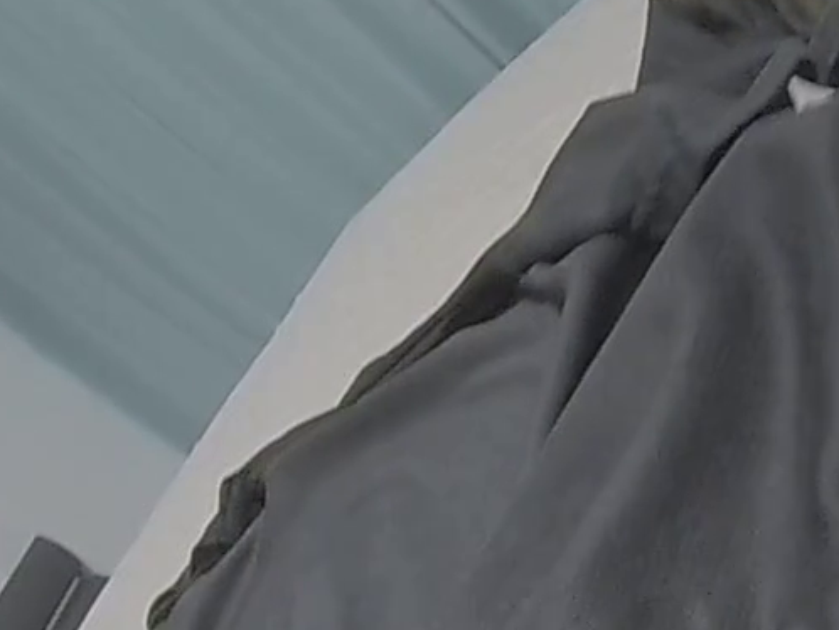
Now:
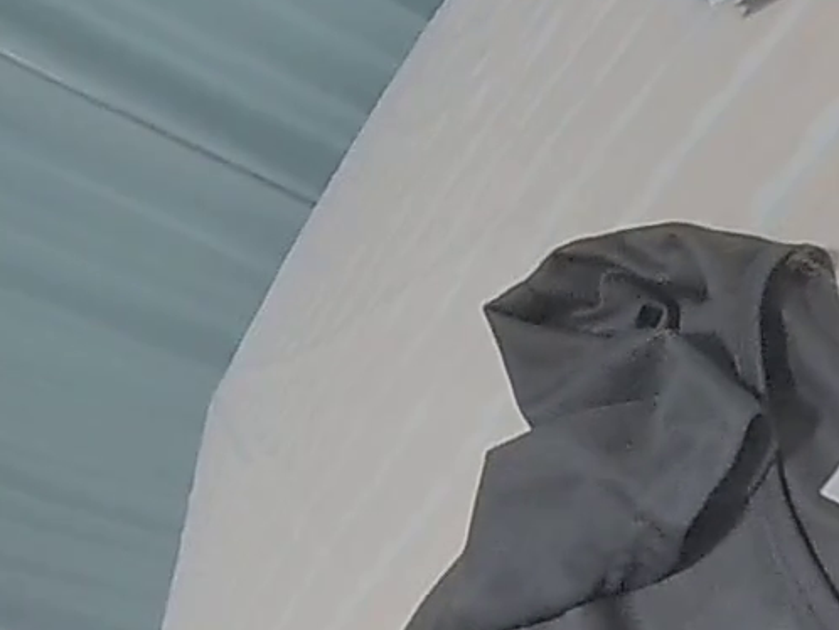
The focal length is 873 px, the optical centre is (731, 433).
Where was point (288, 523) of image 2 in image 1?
[370, 295]
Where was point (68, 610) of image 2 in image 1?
[151, 383]
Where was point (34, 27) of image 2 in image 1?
out of view
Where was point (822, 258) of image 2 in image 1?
out of view
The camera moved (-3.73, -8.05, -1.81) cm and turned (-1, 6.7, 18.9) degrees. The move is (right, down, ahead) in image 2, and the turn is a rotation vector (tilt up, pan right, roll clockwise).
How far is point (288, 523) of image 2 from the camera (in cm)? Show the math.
Same point in image 1: (370, 295)
Lens distortion: too large to triangulate
Depth by eye: about 64.4 cm
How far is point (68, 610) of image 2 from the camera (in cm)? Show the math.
Same point in image 1: (151, 383)
Lens distortion: too large to triangulate
Depth by eye: about 201.3 cm
